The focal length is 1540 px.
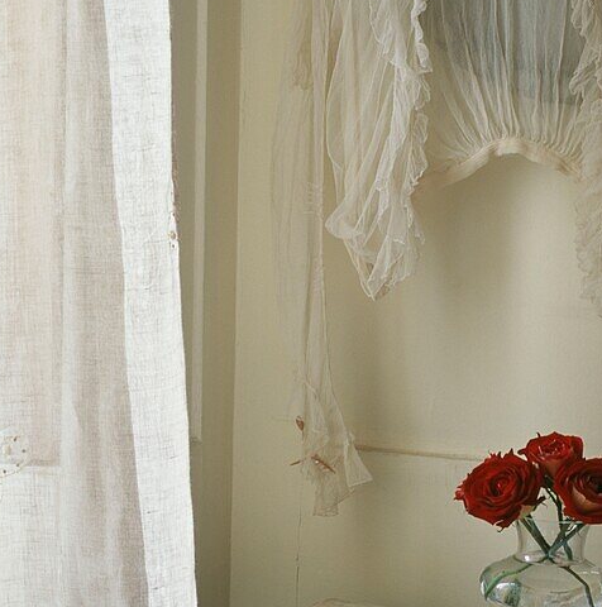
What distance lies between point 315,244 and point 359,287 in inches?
7.1

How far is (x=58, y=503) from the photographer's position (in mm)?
1750

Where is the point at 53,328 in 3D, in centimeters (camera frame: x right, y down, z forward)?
(-28, 3, 172)

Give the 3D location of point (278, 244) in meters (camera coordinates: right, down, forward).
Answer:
(-0.03, -0.09, 2.39)

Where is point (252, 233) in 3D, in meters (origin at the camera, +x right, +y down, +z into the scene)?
(-0.08, -0.12, 2.59)

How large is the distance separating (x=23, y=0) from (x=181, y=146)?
0.74m

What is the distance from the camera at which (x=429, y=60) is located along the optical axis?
2234mm

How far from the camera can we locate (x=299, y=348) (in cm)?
239

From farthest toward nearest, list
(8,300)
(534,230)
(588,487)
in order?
1. (534,230)
2. (588,487)
3. (8,300)

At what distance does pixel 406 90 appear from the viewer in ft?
7.24

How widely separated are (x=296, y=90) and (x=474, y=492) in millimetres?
697

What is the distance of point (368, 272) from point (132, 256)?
0.56 m

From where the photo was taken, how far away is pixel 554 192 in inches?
93.8

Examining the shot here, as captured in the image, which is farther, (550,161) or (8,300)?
(550,161)

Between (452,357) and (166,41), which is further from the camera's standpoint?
(452,357)

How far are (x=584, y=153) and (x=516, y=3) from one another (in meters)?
0.24

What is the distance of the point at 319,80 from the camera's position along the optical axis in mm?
2329

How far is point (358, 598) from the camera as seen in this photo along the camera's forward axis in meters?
2.54

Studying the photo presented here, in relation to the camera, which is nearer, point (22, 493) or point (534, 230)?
point (22, 493)

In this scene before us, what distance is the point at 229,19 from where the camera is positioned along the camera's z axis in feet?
8.30

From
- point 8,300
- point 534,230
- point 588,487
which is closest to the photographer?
point 8,300

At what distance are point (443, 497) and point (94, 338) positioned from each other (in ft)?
2.86

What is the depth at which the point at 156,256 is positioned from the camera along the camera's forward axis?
6.11ft
